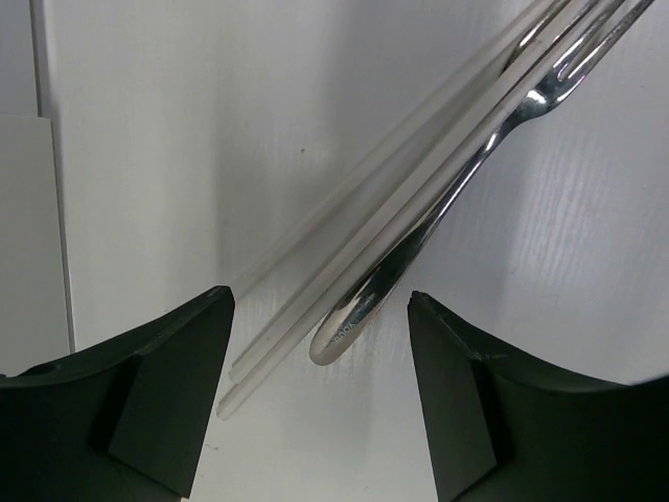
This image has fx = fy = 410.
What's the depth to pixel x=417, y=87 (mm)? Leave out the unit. 155
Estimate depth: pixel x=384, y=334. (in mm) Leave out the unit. 182
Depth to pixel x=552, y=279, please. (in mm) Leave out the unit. 169
